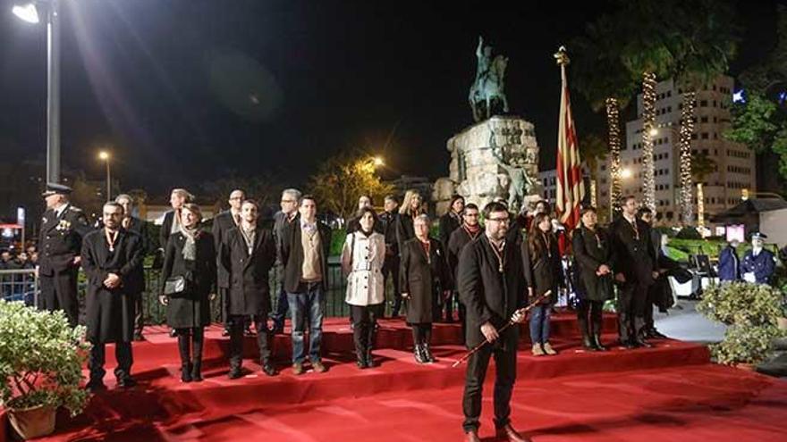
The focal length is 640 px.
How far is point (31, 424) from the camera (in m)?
5.336
